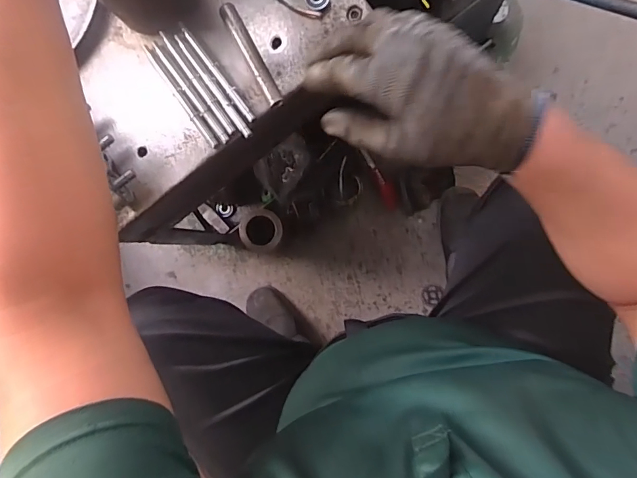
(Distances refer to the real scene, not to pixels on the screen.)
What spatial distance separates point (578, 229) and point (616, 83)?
72.2 cm

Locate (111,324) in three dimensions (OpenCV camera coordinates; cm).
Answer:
(-15.1, 6.2, 30.8)

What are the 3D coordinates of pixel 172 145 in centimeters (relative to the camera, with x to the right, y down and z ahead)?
(-19.2, -12.3, 55.5)

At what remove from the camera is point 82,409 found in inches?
10.39

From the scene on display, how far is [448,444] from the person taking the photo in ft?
0.92

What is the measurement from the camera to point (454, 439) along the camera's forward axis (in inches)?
11.12

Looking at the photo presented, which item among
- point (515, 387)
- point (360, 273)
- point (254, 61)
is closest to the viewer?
point (515, 387)

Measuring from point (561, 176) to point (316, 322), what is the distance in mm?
705

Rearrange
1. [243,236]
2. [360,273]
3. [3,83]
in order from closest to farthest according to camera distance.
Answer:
[3,83] < [243,236] < [360,273]

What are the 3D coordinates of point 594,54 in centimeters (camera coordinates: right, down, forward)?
(57.0, -38.1, 87.2)

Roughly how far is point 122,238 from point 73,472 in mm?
407

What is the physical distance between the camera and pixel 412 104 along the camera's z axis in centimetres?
28.4

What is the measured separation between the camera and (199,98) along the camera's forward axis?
536mm

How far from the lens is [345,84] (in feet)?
0.97

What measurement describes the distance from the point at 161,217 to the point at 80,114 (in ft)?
0.93

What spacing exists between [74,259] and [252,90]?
1.070 ft

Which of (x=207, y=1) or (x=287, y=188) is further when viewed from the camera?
(x=287, y=188)

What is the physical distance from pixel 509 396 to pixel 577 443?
5.5 cm

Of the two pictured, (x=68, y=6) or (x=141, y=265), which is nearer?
(x=68, y=6)

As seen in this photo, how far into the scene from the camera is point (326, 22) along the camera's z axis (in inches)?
20.86

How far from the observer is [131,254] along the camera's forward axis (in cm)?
101.2

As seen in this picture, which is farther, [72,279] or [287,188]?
[287,188]

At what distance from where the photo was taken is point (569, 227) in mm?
361
